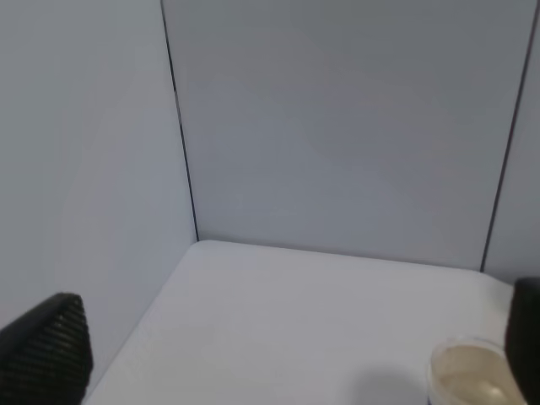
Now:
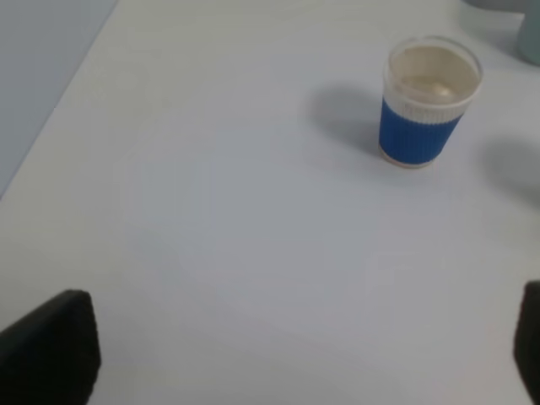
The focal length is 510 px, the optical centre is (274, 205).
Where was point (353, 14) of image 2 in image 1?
[387, 288]
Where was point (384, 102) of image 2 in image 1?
[429, 402]
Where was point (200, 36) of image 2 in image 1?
[239, 308]
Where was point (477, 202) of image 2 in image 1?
out of view
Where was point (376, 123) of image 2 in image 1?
out of view
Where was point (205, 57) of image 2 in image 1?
[242, 331]
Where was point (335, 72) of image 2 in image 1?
[373, 351]
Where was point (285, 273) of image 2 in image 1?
out of view
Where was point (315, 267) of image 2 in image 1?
out of view
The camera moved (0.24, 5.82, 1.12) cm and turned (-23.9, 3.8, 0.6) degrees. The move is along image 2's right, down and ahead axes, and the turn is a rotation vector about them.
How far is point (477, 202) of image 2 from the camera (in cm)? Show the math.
Same point in image 1: out of view, so can't triangulate
Depth by eye ≈ 43.3 cm
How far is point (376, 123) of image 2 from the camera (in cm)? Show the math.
Same point in image 1: out of view, so can't triangulate
Depth by eye ≈ 48.4 cm
